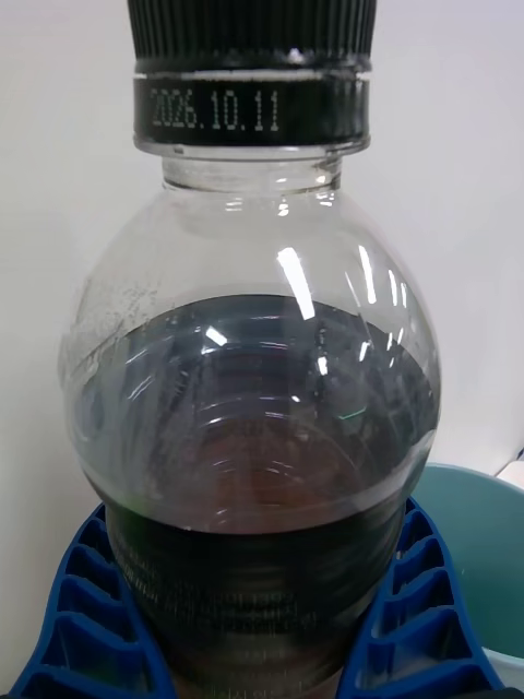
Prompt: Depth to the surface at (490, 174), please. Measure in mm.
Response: 329

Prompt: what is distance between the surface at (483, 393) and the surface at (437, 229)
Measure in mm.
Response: 279

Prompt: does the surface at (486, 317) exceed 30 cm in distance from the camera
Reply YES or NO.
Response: YES

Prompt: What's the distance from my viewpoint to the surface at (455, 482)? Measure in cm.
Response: 35.7

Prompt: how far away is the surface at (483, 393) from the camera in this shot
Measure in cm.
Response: 51.6

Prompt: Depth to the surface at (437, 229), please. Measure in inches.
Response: 12.5

